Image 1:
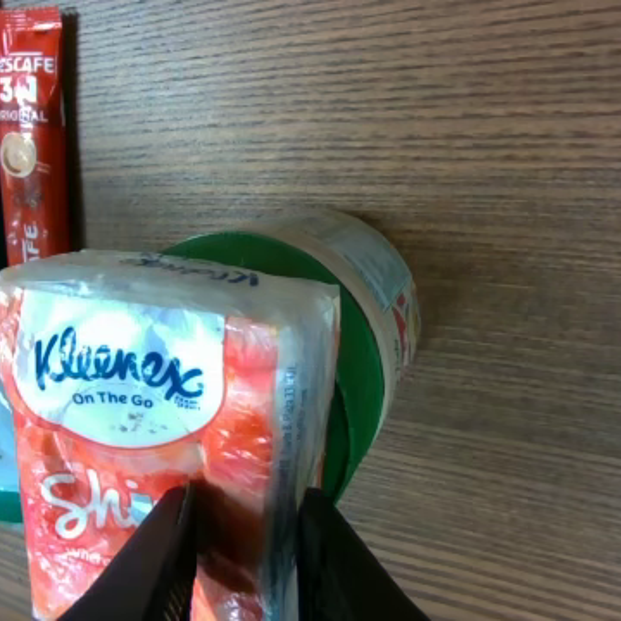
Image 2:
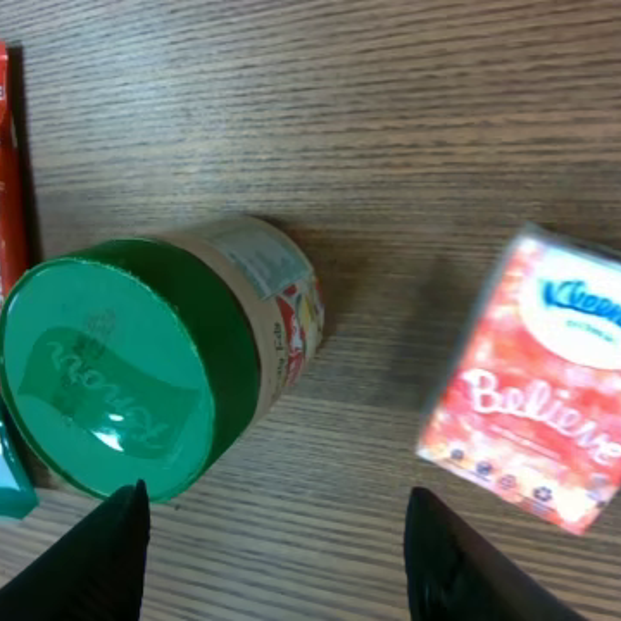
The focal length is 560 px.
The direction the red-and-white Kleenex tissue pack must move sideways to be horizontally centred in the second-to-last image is right.
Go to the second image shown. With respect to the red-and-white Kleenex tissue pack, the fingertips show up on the left side of the frame.
